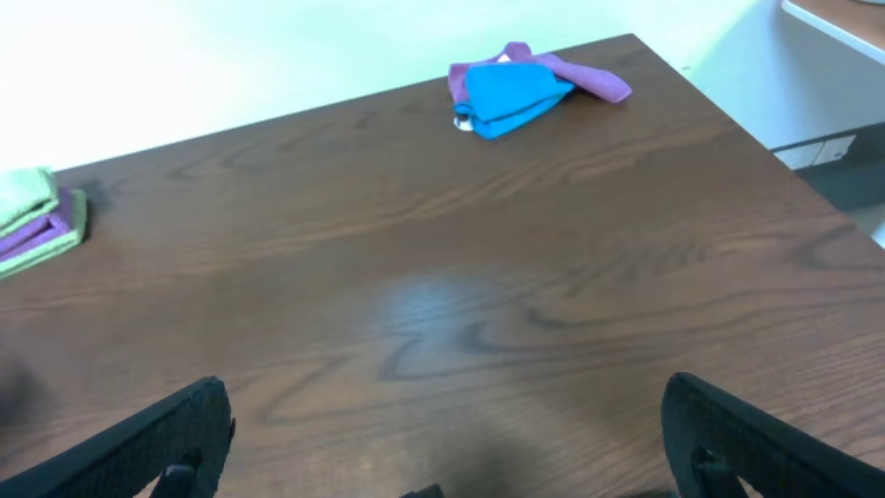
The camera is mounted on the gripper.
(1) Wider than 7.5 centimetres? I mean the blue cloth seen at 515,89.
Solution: yes
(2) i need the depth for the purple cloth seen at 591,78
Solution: about 70.5 centimetres
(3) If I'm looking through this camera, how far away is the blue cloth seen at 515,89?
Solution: about 69.4 centimetres
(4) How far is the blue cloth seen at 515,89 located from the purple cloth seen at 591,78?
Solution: about 12.5 centimetres
